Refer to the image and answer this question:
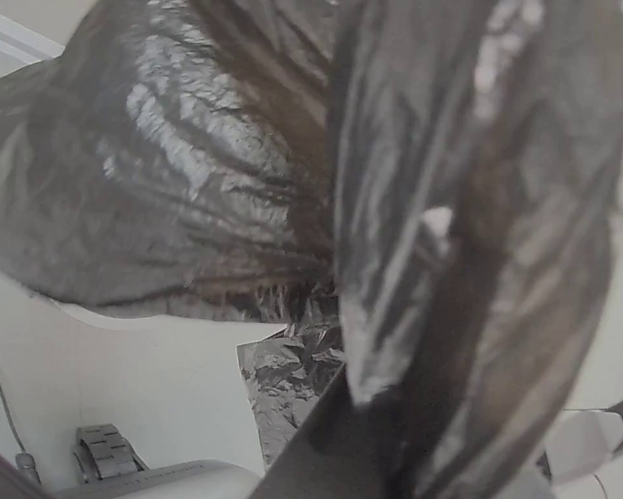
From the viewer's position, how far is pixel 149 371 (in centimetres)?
57.2

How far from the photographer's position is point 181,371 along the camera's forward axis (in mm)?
619

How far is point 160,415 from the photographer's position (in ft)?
1.93

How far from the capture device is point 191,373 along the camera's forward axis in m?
0.64

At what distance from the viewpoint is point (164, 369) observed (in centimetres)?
59.4

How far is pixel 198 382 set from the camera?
0.65 meters

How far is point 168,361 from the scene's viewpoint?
0.60m

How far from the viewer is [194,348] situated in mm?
639
